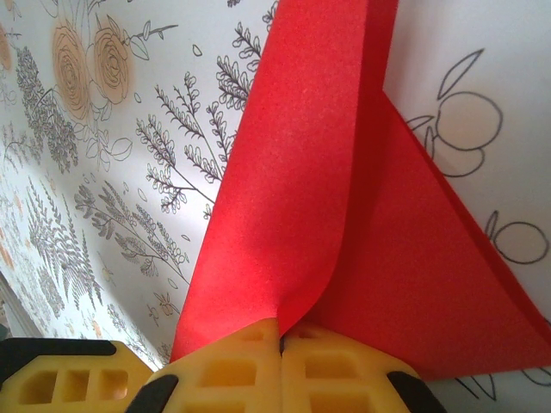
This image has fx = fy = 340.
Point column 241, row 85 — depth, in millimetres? Somewhere near 82 millimetres.
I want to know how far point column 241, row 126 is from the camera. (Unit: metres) Looks like 0.080 metres.
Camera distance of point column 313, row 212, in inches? The camera is 2.8 inches from point column 313, row 212.
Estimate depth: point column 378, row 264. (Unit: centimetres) Looks like 6.5 centimetres.
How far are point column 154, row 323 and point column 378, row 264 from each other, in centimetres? ~12.8 centimetres
